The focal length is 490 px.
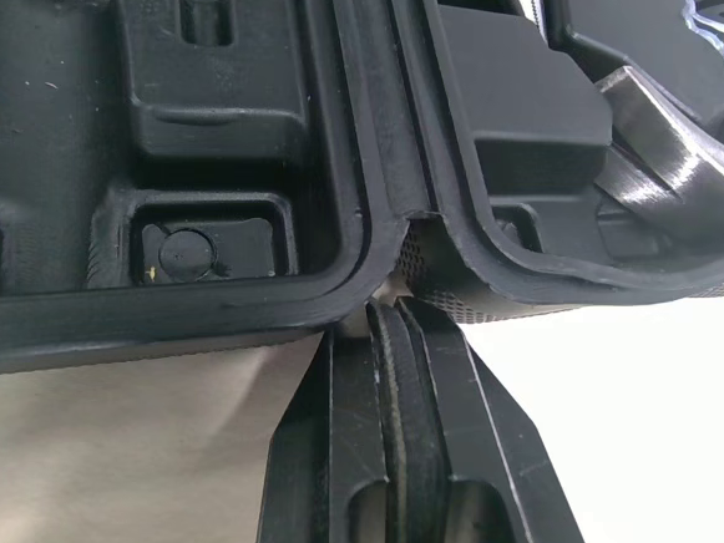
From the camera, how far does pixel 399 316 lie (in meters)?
0.09

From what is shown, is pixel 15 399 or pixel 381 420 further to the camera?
pixel 15 399

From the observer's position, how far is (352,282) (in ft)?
0.22

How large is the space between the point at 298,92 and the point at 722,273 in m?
0.08

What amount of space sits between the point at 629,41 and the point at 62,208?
0.12 meters

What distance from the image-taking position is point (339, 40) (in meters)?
0.09

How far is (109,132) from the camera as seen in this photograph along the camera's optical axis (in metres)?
0.08

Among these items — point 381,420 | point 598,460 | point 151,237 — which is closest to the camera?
point 381,420

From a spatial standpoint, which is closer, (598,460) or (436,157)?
(436,157)

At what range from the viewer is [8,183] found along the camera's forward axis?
7.6cm

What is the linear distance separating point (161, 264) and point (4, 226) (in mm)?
24

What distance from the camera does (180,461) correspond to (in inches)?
3.64

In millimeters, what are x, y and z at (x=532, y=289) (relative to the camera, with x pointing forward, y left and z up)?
(74, -26, -3)

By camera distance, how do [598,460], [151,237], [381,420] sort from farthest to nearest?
[598,460]
[151,237]
[381,420]

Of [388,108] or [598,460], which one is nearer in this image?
[388,108]

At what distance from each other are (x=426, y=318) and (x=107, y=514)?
67 mm

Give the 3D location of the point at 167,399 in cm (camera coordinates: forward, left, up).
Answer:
(9.5, 3.8, -2.5)

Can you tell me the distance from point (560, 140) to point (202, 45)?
7.1 cm

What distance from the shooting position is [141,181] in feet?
0.27

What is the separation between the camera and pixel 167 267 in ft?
0.28

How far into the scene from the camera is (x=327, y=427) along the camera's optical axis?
6.3 centimetres

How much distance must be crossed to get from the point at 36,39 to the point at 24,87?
0.01 m

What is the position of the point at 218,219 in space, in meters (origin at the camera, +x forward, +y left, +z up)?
(0.091, 0.027, 0.010)
